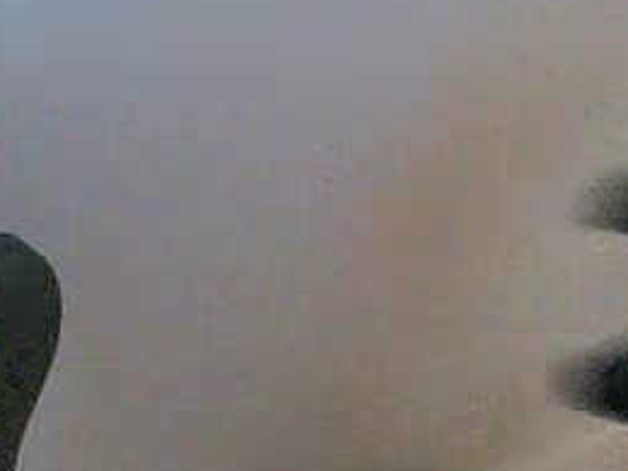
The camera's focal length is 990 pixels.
camera-to-spot at pixel (421, 30) distance: 38.8 centimetres.
the spot at pixel (105, 107) depth value: 35.6 centimetres.
camera depth of the spot at pixel (25, 76): 33.2 centimetres.
farther target (the spot at pixel (80, 117), the spot at pixel (15, 288)): The spot at pixel (80, 117).
z offset the spot at pixel (138, 49) from the spot at pixel (30, 392): 24.6 centimetres.
true distance the spot at pixel (105, 107) to the spot at pixel (80, 117): 0.9 centimetres.
dist the spot at pixel (25, 76) to the spot at pixel (15, 288): 25.7 centimetres.
